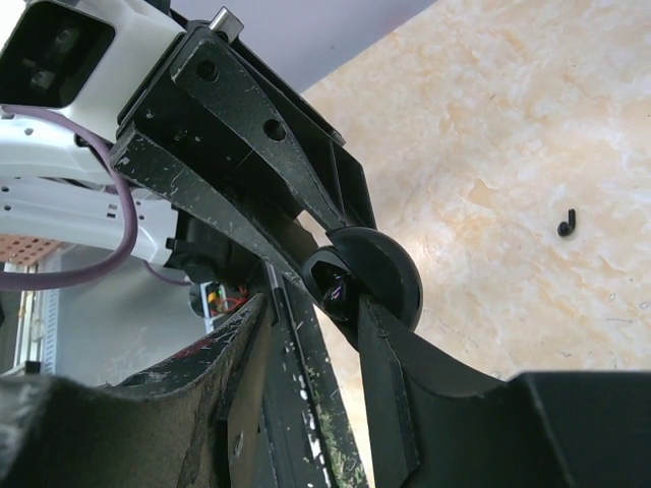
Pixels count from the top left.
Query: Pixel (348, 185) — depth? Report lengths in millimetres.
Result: 200 millimetres
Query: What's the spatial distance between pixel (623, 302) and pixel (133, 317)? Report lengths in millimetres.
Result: 662 millimetres
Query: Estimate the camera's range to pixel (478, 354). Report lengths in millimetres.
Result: 404 millimetres
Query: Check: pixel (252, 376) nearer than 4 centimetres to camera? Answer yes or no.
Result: No
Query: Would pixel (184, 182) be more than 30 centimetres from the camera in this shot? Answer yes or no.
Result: No
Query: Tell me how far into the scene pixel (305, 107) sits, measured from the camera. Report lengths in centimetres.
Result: 19.5 centimetres
